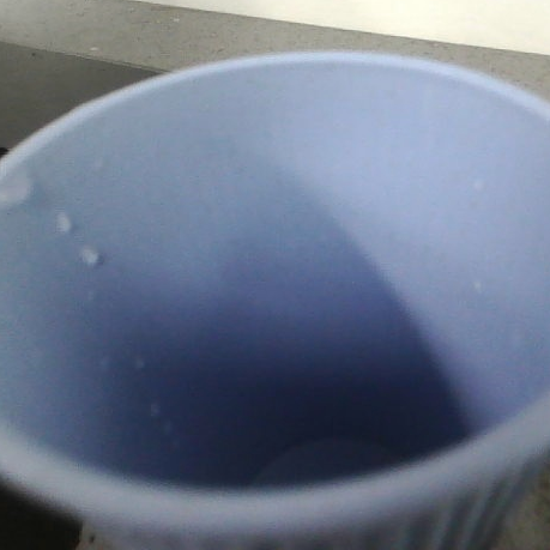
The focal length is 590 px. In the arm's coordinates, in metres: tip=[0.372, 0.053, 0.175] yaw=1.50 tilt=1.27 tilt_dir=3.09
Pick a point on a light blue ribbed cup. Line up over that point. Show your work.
Light blue ribbed cup: pixel (297, 300)
Going straight down, the gripper lands at: (350, 495)
Gap right in the image ≈ -0.009 m
Gap up in the image ≈ 0.021 m
Image right, in the arm's axes = (cos(yaw), sin(yaw)) = (cos(1.50), sin(1.50)) = (0.071, 0.997)
Image up, in the arm's axes = (-sin(yaw), cos(yaw)) = (-0.997, 0.071)
Move = gap right * image right + gap up * image up = -0.009 * (0.071, 0.997) + 0.021 * (-0.997, 0.071) = (-0.022, -0.007) m
New position = tip + move = (0.372, 0.053) + (-0.022, -0.007) = (0.350, 0.046) m
Distance to move = sqrt((-0.022)^2 + (-0.007)^2) = 0.023 m
Already lined up (within 0.02 m)? 0.023 >= 0.02, so no
